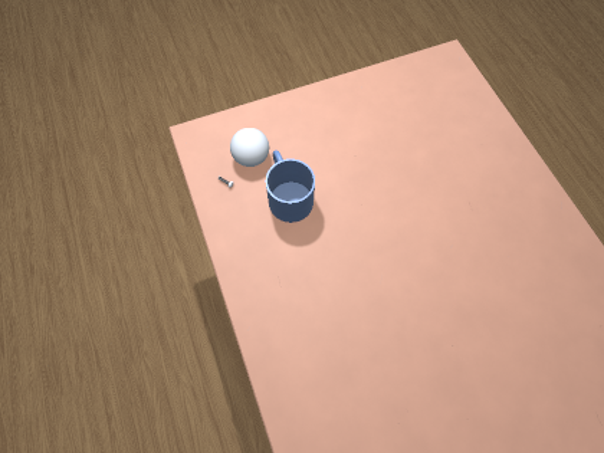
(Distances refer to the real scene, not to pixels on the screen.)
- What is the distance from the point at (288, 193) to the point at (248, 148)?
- 102mm
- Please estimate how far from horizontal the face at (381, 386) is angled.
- 0°
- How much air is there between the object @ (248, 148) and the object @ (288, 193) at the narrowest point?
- 12mm
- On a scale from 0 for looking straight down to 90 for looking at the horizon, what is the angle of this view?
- 21°
